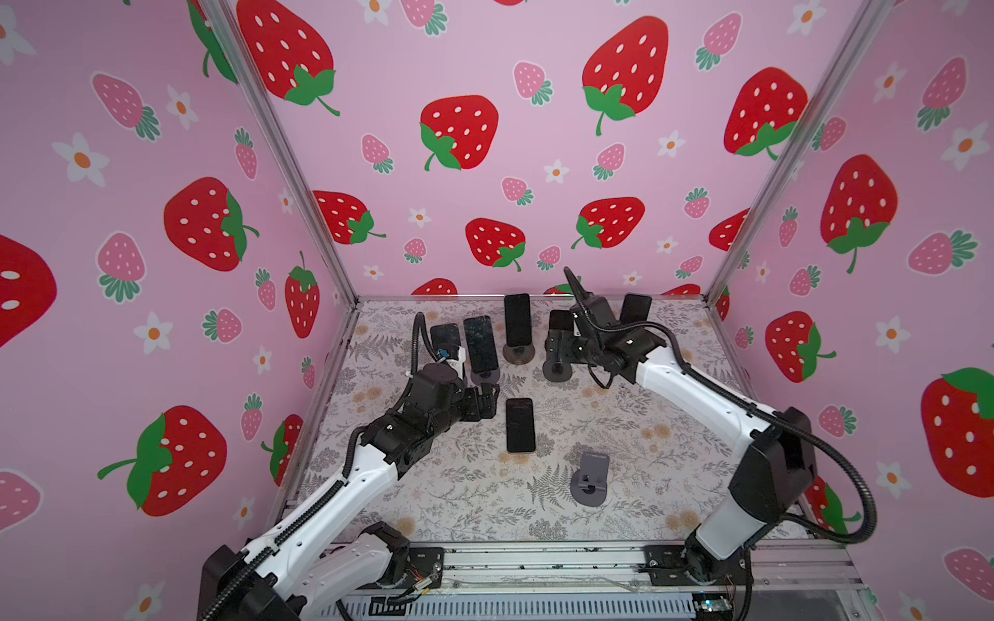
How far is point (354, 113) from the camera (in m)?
0.85
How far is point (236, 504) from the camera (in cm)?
76.2
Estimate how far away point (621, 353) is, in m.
0.59
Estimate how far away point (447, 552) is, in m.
0.78
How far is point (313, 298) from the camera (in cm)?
105.6
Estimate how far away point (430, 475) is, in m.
0.87
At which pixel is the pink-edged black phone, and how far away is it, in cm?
(521, 429), 93.6 cm
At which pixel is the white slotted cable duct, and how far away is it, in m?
(678, 607), 0.717 m
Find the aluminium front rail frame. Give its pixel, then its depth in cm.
(631, 566), 77.0 cm
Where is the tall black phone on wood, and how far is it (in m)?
(518, 324), 1.008 m
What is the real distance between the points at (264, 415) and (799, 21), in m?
1.36
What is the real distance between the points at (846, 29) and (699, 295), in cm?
71.3
